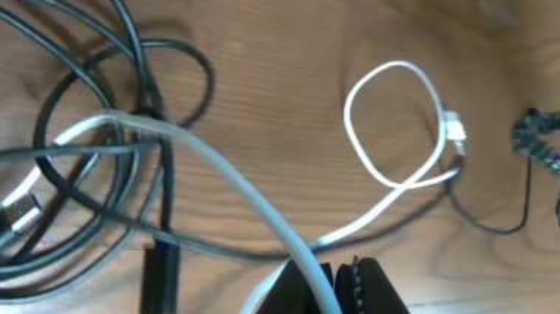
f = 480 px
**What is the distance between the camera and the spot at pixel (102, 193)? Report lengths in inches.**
Depth: 10.5 inches.

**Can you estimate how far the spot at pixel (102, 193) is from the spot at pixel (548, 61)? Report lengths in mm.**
Looks like 521 millimeters.

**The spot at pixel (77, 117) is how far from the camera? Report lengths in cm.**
25.4 centimeters or so.

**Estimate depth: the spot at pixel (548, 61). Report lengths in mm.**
545 millimeters or so.

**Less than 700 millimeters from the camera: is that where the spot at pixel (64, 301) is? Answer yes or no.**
yes

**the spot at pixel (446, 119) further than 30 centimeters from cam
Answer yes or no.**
yes

